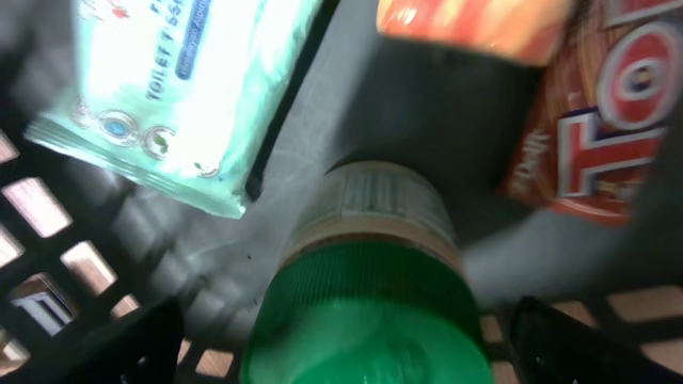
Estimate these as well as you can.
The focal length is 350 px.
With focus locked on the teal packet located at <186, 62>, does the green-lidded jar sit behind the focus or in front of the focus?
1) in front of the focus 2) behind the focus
1
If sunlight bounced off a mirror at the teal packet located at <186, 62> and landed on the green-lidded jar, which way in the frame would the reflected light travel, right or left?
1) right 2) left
1
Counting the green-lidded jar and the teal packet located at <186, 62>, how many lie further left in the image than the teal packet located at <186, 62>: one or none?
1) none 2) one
1
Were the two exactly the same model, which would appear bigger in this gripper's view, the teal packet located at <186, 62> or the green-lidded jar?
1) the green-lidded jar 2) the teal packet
1
